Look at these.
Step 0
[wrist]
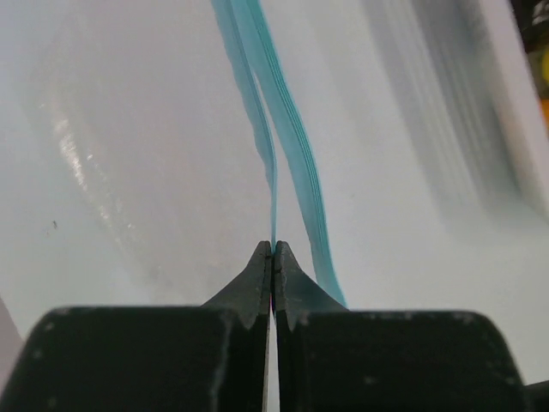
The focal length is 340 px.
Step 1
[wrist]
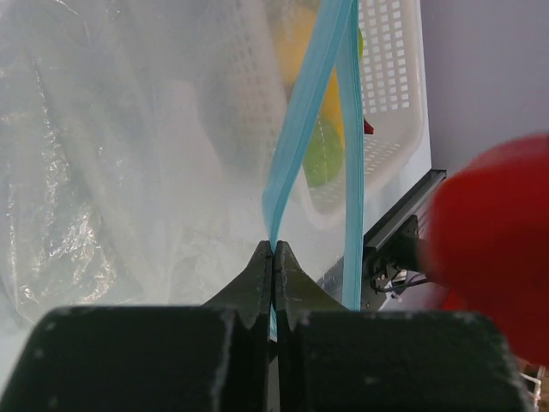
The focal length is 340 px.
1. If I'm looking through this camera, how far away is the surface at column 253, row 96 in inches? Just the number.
12.9
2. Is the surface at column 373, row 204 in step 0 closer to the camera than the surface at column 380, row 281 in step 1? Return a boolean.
true
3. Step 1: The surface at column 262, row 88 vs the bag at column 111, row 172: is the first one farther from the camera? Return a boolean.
true
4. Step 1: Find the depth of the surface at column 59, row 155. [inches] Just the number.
8.8
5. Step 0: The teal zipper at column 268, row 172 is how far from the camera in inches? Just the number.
12.7
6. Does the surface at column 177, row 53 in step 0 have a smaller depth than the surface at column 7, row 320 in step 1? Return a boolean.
false
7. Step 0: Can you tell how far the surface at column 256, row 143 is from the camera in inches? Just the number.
12.5
